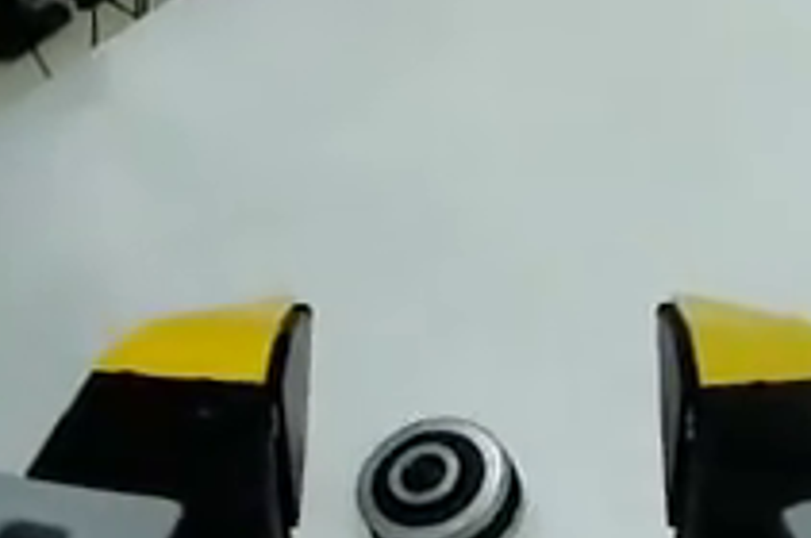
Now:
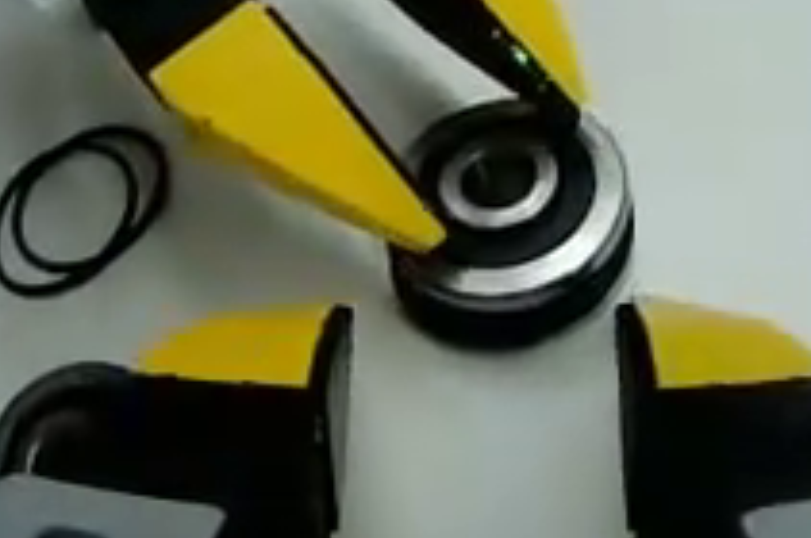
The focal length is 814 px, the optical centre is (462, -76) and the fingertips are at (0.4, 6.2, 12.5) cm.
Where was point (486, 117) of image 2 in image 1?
[410, 434]
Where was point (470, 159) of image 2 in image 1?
[405, 462]
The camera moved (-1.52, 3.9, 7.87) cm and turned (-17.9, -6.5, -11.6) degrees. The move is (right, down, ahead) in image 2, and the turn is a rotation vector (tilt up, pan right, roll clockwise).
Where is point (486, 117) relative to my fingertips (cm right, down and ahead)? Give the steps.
Match in image 1: (410, 434)
Lens distortion: too large to triangulate
Depth by eye: about 13.8 cm
Right of the camera = (x - centre x) * depth / focal length = (486 - 462) * 13.8 / 814 = 0.4 cm
Down from the camera = (y - centre y) * depth / focal length = (117 - (-76)) * 13.8 / 814 = 3.3 cm
From the fingertips = (right, down, depth) - fingertips = (0.4, 3.3, 13.8) - (0.4, 6.2, 12.5) = (0.0, -2.9, 1.3) cm
Between the fingers? no
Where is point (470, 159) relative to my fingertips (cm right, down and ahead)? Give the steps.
Match in image 1: (405, 462)
Lens distortion: too large to triangulate
Depth by eye: about 13.2 cm
Right of the camera = (x - centre x) * depth / focal length = (470 - 462) * 13.2 / 814 = 0.1 cm
Down from the camera = (y - centre y) * depth / focal length = (159 - (-76)) * 13.2 / 814 = 3.8 cm
From the fingertips = (right, down, depth) - fingertips = (0.1, 3.8, 13.2) - (0.4, 6.2, 12.5) = (-0.3, -2.4, 0.7) cm
Between the fingers? no
